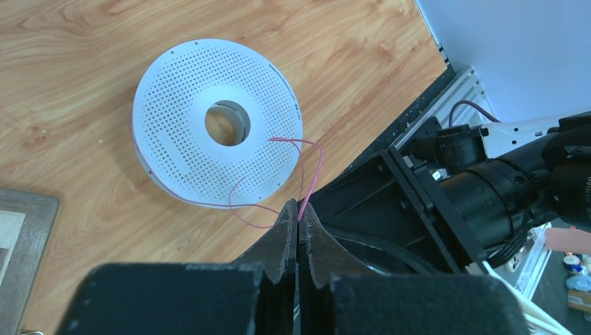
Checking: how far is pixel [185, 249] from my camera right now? 380 millimetres.
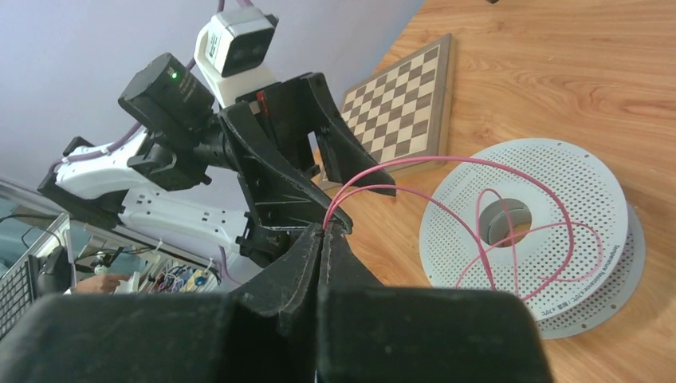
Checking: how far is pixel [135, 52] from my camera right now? 669 millimetres.
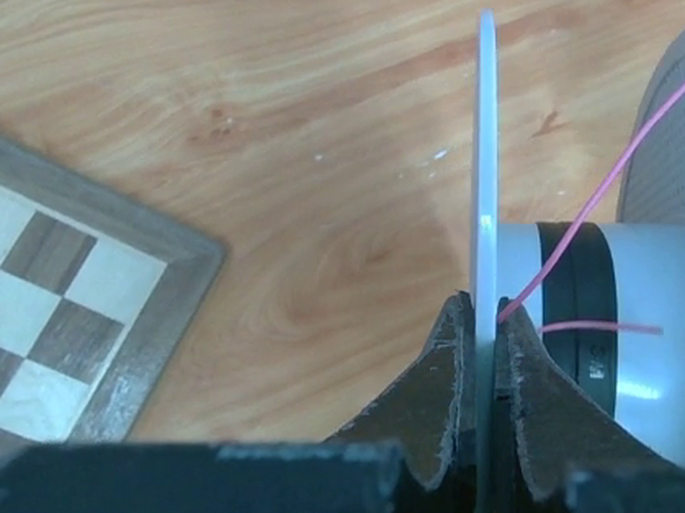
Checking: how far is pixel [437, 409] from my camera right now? 88 millimetres.
